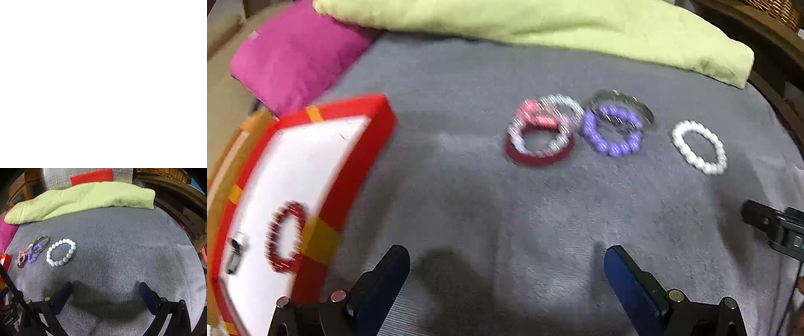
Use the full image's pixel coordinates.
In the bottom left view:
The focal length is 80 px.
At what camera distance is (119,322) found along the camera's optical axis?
78 millimetres

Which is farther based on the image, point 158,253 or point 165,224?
point 165,224

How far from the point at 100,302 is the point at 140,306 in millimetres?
57

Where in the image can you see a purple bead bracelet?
[33,257]

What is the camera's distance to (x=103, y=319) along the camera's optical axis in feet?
0.267

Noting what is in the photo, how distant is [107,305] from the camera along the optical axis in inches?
3.66

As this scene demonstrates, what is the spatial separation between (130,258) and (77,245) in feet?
0.347

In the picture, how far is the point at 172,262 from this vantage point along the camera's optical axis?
12.7 centimetres

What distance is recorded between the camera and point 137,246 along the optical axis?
149 mm

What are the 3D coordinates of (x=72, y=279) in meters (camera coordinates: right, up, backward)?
(-0.049, -0.031, -0.113)

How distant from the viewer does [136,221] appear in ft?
0.671

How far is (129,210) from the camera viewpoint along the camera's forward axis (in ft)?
0.814

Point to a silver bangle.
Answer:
(41, 244)

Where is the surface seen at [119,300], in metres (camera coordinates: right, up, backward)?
(0.019, -0.056, -0.096)

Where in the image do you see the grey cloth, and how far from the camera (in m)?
[116, 245], 0.149 m

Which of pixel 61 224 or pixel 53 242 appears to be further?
pixel 61 224

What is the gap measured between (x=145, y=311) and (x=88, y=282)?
94 mm

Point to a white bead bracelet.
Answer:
(61,252)

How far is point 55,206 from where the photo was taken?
22.5cm

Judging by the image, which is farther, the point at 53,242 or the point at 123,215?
the point at 123,215

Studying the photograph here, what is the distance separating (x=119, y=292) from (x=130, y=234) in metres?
0.128
